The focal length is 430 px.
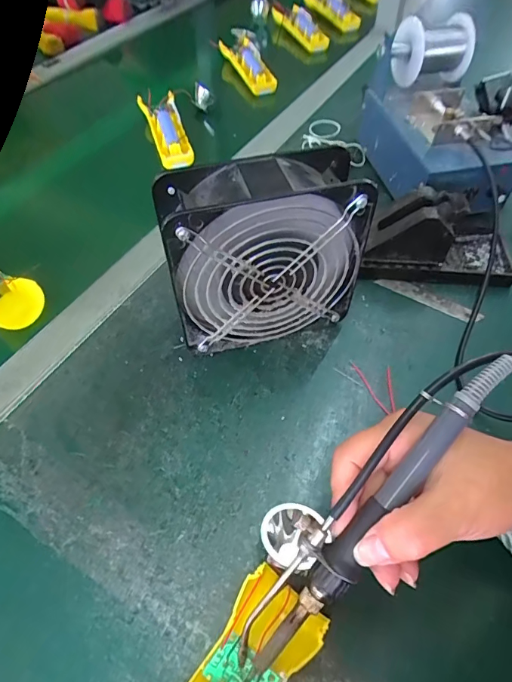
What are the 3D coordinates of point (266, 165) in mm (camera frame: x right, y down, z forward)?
(7, -120, 292)

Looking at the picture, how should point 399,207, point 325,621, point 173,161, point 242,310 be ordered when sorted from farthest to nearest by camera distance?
point 173,161
point 399,207
point 242,310
point 325,621

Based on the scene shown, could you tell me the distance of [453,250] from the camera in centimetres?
45.1

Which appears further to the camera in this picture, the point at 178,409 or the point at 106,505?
the point at 178,409

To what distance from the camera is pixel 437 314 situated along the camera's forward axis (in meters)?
0.406

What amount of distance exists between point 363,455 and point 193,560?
14.5cm

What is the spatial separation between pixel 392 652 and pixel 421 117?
51.9cm

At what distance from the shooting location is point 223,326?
349 millimetres

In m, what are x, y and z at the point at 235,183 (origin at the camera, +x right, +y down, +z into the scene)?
(-0.013, -0.104, 0.282)

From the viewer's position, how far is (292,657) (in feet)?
0.757

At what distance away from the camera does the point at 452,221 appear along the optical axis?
399 mm

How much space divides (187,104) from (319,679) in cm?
69.5

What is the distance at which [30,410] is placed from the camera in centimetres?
34.3

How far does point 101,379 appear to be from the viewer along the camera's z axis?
36.3cm

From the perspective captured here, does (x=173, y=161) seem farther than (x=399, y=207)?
Yes

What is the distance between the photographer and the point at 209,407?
0.348 metres

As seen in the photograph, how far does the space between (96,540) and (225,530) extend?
0.287 feet

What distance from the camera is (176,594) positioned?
27.1 cm

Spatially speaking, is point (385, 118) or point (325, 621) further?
point (385, 118)

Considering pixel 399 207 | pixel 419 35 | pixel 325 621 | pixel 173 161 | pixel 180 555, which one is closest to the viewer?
pixel 325 621

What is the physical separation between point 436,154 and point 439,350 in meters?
0.212

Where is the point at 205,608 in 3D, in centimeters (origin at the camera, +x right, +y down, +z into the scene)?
(-3.1, 16.8, 26.7)

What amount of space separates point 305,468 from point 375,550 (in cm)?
12.3
